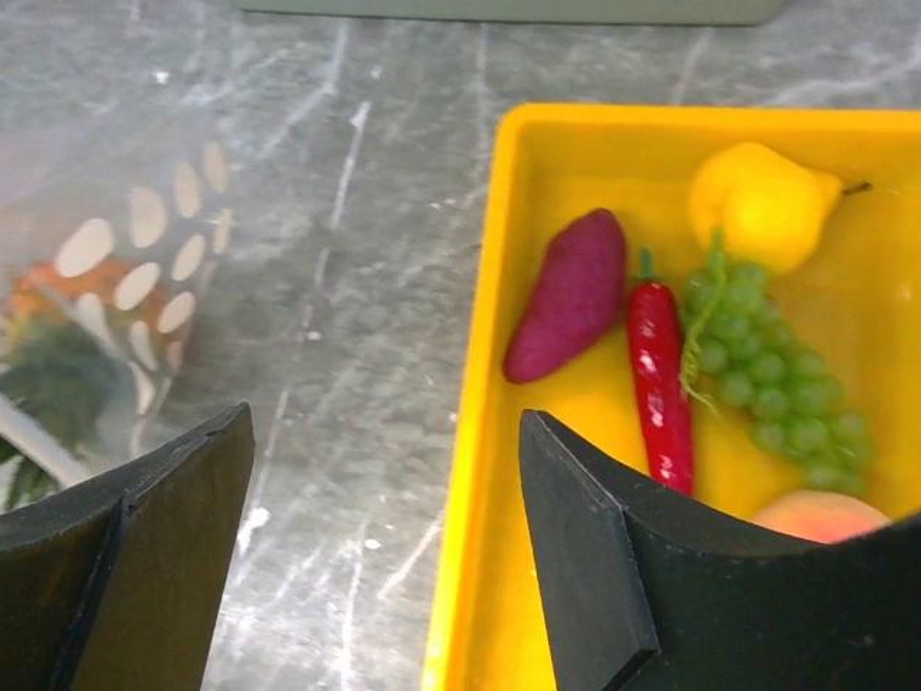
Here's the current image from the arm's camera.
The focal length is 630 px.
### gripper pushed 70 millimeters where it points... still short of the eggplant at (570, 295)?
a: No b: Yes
b

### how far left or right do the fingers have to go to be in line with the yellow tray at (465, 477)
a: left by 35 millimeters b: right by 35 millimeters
b

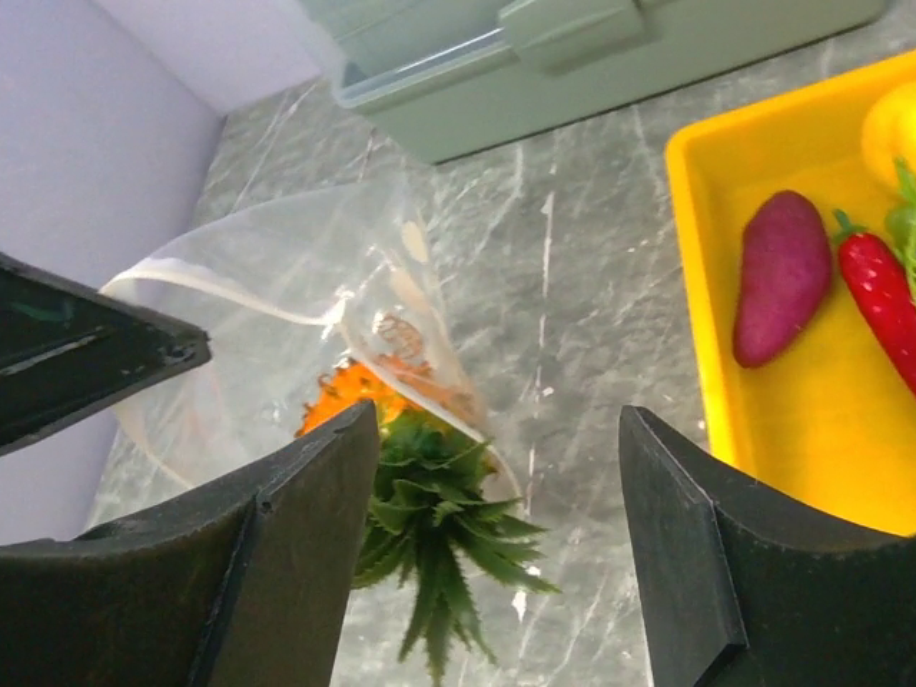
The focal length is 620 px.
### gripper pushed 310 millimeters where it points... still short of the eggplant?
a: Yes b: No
b

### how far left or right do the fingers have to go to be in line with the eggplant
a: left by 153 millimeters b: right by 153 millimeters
b

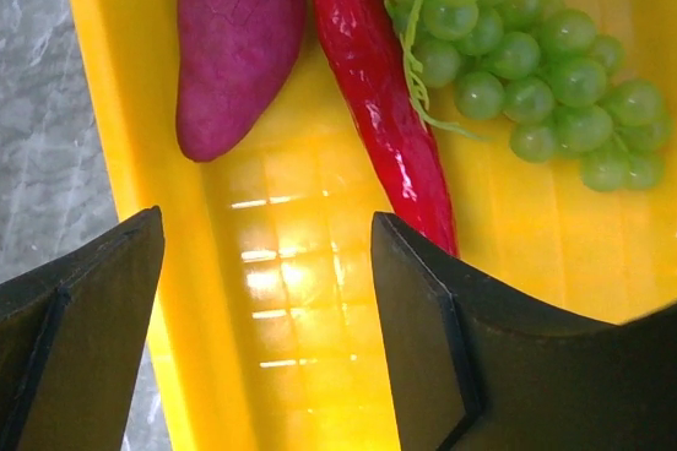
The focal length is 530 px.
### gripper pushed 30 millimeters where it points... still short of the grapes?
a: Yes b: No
a

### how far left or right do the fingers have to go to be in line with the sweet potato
left by 14 millimeters

